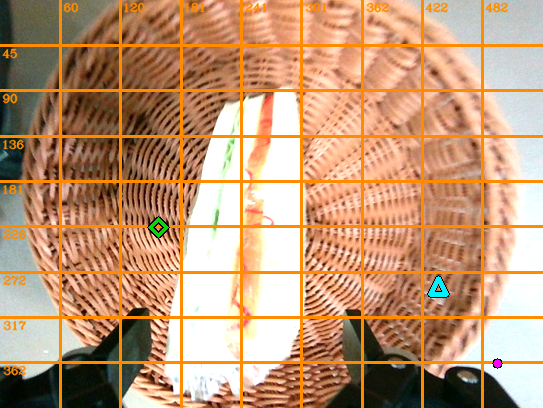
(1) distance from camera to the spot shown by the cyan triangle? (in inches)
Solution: Looks like 8.5 inches.
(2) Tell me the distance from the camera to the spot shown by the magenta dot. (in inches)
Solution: I'd estimate 10.5 inches.
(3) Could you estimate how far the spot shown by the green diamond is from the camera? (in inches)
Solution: That's 9.6 inches.
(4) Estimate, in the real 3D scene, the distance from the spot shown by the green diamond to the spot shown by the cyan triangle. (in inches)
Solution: Around 7.9 inches, point to point.
